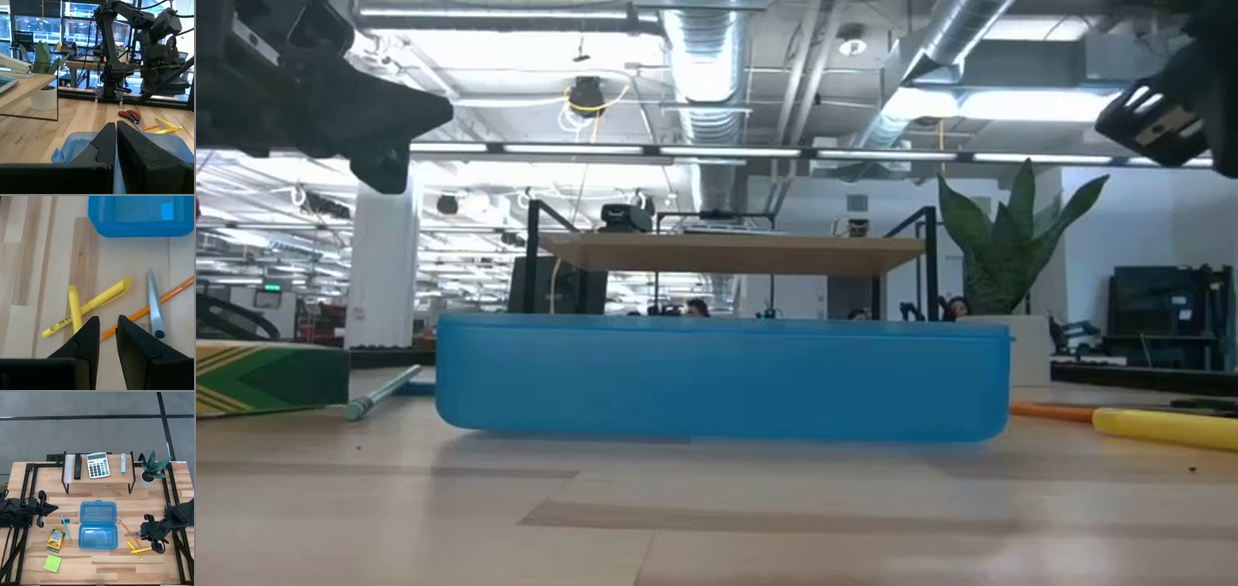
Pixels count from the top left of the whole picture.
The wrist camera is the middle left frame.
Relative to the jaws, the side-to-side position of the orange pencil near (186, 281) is 10cm to the right.
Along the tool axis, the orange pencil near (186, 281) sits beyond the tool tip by 11cm.
